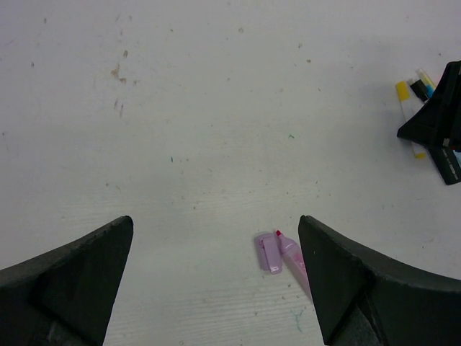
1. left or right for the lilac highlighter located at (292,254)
right
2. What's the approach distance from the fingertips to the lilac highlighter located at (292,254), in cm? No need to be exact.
7
